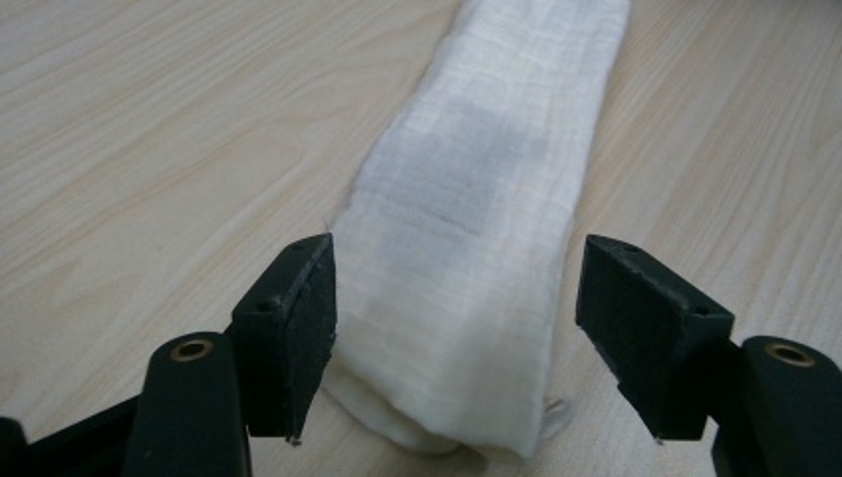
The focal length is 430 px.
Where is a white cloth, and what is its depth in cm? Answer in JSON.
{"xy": [451, 227], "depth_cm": 15.9}
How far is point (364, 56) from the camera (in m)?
0.202
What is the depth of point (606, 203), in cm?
16.6
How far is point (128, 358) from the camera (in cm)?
13.4
